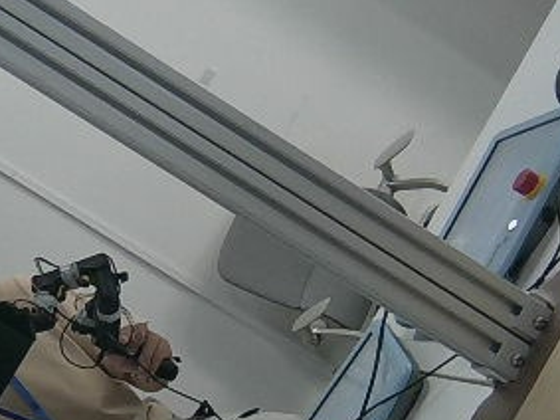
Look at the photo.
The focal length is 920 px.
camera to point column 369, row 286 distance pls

68 cm.

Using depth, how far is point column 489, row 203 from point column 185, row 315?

153 cm.

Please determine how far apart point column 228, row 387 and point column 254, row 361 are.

10 cm.

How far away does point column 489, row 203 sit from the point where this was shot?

120 cm.

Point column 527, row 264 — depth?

107 cm.

